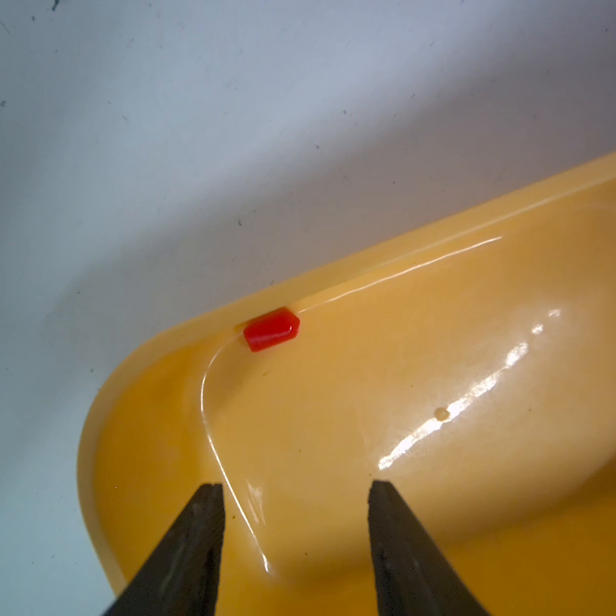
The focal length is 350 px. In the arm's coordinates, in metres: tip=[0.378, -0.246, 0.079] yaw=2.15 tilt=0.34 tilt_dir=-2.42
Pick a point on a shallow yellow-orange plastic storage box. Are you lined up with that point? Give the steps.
Shallow yellow-orange plastic storage box: at (541, 362)
Where the gripper would land: (305, 402)
Offset right in the image ≈ 0.100 m
Offset up in the image ≈ 0.019 m
Image right, in the arm's axes = (cos(yaw), sin(yaw)) = (cos(2.15), sin(2.15)) = (-0.547, 0.837)
Image up, in the arm's axes = (-sin(yaw), cos(yaw)) = (-0.837, -0.547)
Move = offset right * image right + offset up * image up = 0.100 * (-0.547, 0.837) + 0.019 * (-0.837, -0.547) = (-0.071, 0.073) m
Target = tip + move = (0.378, -0.246) + (-0.071, 0.073) = (0.307, -0.173) m
Length of the move = sqrt((-0.071)^2 + 0.073^2) = 0.102 m
Lined up (within 0.02 m)? 0.102 >= 0.02, so no
